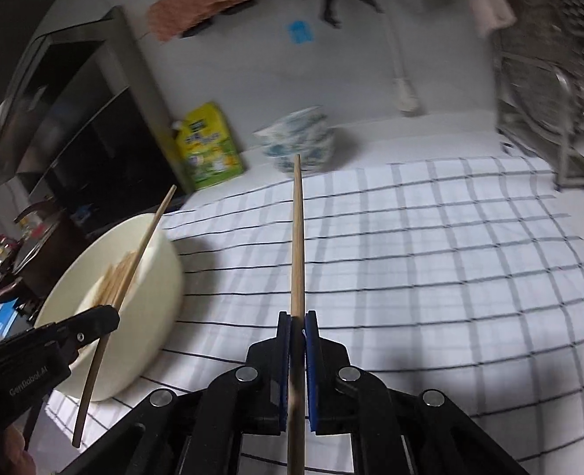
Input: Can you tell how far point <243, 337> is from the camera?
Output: 24 cm
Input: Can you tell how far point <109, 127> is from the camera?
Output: 48 cm
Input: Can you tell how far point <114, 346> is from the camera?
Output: 19 cm
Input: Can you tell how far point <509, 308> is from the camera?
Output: 16 cm
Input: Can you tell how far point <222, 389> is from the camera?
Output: 7 cm
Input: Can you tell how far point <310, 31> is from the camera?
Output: 37 cm
